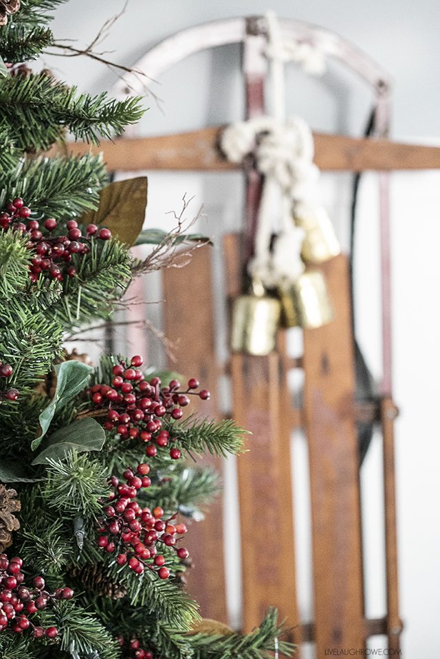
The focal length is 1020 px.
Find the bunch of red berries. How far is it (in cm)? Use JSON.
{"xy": [144, 406], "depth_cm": 89.0}
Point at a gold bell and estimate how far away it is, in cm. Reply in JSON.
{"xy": [255, 322], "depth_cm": 145.6}
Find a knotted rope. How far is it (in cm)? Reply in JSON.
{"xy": [278, 171], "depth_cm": 145.6}
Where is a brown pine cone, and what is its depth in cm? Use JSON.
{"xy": [97, 581], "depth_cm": 89.8}
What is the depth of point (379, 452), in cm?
159.5
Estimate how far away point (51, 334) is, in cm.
88.1
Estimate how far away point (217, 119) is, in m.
1.519
